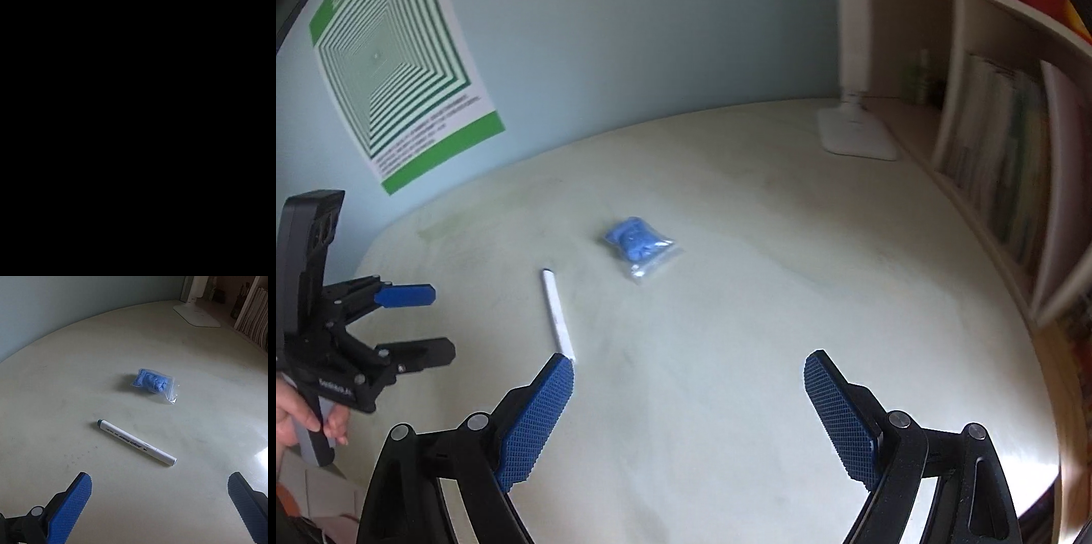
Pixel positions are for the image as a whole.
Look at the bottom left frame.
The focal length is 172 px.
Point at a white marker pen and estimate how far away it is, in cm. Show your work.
Position in the image: (137, 443)
Opposite edges: (97, 422), (175, 463)
Size in pixels = √((175 - 97)² + (463 - 422)²) = 88 px
True size ≈ 11.8 cm
Distance = focal length · true size / size in pixels = 172 · 11.8 / 88 = 23.1 cm
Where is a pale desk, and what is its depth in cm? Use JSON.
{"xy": [186, 534], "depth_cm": 18.1}
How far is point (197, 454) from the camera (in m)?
0.233
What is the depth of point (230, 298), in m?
0.541
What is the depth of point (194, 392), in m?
0.284
